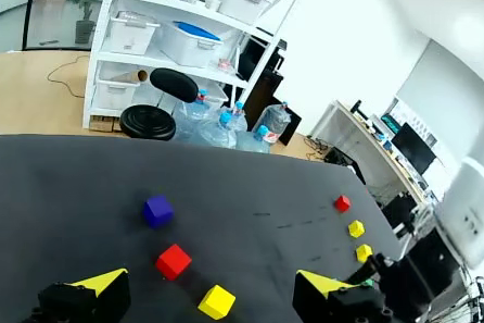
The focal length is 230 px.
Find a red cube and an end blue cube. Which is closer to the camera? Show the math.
Red cube: pixel (173, 261), depth ≈ 26.1 cm
End blue cube: pixel (158, 212), depth ≈ 30.0 cm
Compare the depths: 26.1 < 30.0
Closer to the camera: red cube
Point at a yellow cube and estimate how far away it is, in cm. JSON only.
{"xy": [216, 305], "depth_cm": 24.4}
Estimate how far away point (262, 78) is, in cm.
171.0
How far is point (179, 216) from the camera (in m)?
0.347
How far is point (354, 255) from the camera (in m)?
0.465
